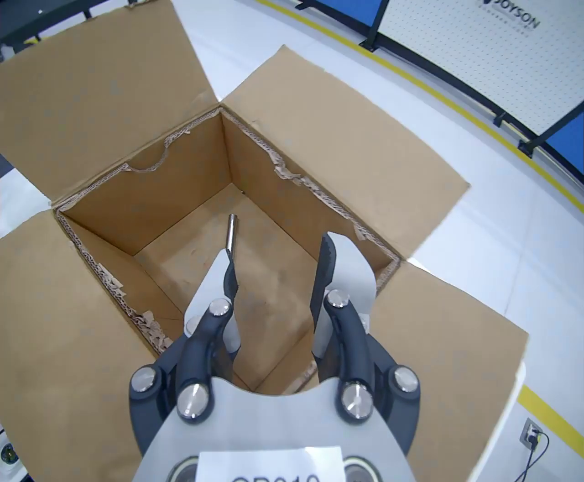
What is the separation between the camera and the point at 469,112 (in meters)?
1.57

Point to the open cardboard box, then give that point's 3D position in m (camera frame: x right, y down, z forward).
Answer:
(91,91), at (-0.182, -0.145, 0.196)

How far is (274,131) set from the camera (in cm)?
27.6

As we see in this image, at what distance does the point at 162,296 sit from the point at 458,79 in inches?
91.92

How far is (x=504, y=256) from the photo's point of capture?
1.16 meters

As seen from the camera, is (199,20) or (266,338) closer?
(266,338)

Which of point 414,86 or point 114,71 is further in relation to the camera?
point 414,86

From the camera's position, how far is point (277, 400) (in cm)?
6.4

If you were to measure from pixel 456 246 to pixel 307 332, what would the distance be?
1.20 meters

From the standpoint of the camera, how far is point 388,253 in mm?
244

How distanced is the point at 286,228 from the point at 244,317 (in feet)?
0.53

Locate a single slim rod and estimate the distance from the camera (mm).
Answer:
(232,233), 384 mm

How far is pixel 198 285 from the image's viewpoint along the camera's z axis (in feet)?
1.17

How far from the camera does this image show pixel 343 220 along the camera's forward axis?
26.1 cm

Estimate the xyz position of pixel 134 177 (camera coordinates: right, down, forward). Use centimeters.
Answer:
(-18.0, -7.9, 26.3)

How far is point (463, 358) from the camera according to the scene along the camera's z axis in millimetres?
188

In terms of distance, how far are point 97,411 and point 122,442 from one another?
0.096 feet

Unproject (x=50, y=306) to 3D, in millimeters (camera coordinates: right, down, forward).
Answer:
(-200, 54, 182)

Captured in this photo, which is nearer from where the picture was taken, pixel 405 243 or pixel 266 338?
pixel 405 243
